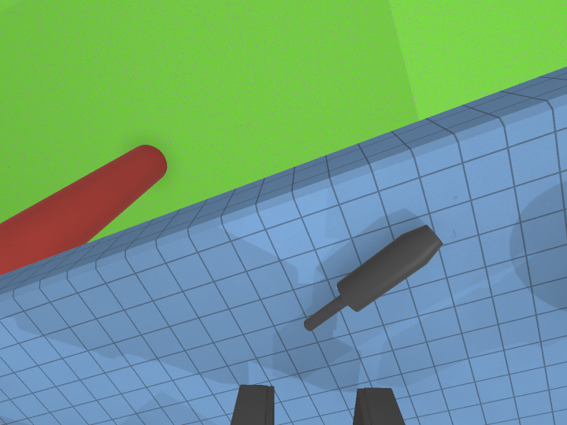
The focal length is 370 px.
Quick one: the plug at pixel (380,273) or the point at (162,206), which is farther out from the camera?
The point at (162,206)

How far does the camera sit from the point at (386,156)? No need to be exact. Spell it out.
Eleven centimetres

In this image, is the point at (536,65) over 200 centimetres away from the camera? Yes or no?
No

Distance of the point at (1,104) from camera < 160 centimetres? Yes or no?
Yes

Could you estimate how far the point at (410,371) is from the camera? No need to be exact. Spell it out.
Thirteen centimetres

What is the distance between the camera and the point at (522,49)? No need to be exact. Spell it out.
Seventy-three centimetres

Find the depth of the point at (73,76). No need to be exact. Spell it out.
Eighty centimetres

Please give distance of the point at (522,49) from the plug at pixel (380,273). No need to be exact. Spell it out.
Eighty-four centimetres

